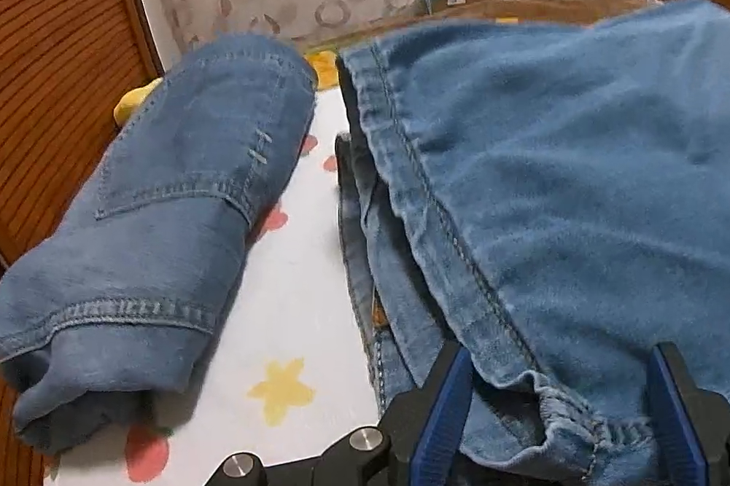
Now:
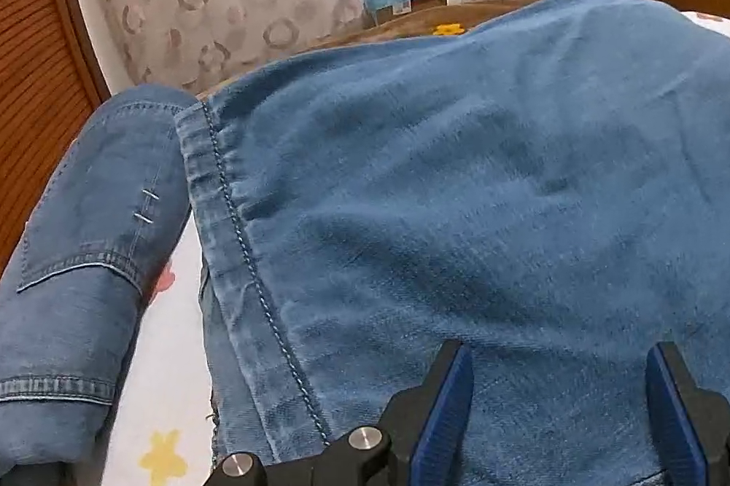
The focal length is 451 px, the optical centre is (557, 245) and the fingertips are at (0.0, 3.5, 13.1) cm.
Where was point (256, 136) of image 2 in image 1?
[419, 85]
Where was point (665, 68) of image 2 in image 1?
out of view
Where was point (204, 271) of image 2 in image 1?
[369, 194]
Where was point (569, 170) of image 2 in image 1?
[707, 147]
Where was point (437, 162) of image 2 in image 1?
[603, 127]
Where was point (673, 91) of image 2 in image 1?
out of view
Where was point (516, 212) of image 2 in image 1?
[675, 171]
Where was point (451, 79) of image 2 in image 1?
[604, 61]
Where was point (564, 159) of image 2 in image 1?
[701, 139]
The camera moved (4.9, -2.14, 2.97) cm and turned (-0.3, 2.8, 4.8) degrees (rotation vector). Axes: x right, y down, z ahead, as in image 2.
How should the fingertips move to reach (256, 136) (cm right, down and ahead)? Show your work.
Same point in image 1: (419, 85)
Lens distortion: too large to triangulate
Depth by eye ≈ 14.7 cm
Right of the camera ≈ -12.0 cm
Down from the camera ≈ -4.3 cm
Offset = (right, down, depth) - fingertips = (-12.0, -4.3, 14.7) - (0.0, 3.5, 13.1) = (-12.0, -7.8, 1.6) cm
Between the fingers? no
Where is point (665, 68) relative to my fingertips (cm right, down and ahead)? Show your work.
Same point in image 1: out of view, so can't triangulate
Depth by eye ≈ 18.7 cm
Right of the camera ≈ 4.8 cm
Down from the camera ≈ -7.9 cm
Offset = (right, down, depth) - fingertips = (4.8, -7.9, 18.7) - (0.0, 3.5, 13.1) = (4.8, -11.4, 5.6) cm
Between the fingers? no
